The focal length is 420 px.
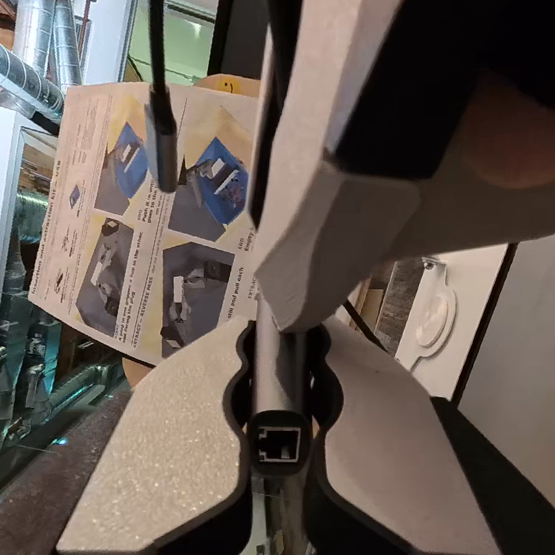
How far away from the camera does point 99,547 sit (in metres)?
0.057

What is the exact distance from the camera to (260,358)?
102mm

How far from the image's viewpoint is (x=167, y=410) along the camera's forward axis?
0.086m

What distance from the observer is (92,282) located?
19.62 inches

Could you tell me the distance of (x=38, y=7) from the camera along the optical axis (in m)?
3.197

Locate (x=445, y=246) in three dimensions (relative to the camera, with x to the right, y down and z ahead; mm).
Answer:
(31, -4, 78)

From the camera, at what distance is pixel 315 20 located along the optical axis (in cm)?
6.1

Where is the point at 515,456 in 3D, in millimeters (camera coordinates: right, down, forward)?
(182, 140, 299)

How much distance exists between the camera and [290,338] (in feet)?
0.346

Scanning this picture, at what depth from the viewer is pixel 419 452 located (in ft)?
0.246

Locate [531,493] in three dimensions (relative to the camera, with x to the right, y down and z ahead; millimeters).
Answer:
(44, 38, 66)

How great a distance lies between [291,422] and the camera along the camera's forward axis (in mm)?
89
